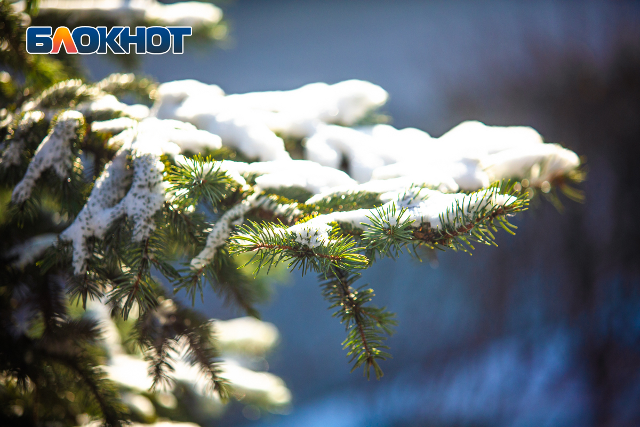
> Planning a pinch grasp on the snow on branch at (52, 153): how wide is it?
3.0 centimetres.
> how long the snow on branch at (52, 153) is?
8.7 centimetres.
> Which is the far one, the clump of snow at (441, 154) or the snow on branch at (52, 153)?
The clump of snow.
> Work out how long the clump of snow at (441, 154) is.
25.1 centimetres.
